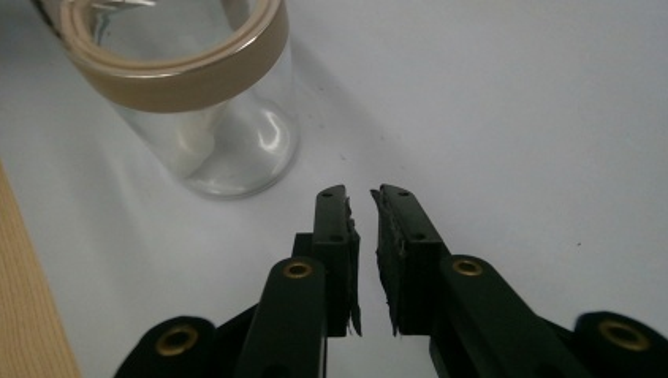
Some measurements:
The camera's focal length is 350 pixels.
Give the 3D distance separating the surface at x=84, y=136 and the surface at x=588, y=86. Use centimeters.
About 32.0 cm.
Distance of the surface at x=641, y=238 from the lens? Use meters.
About 0.182 m.
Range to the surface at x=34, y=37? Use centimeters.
About 23.6 cm.
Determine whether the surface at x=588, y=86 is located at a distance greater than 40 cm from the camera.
No.
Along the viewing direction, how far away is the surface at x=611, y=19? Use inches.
About 10.0 in.
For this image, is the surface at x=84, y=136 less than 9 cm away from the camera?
No.
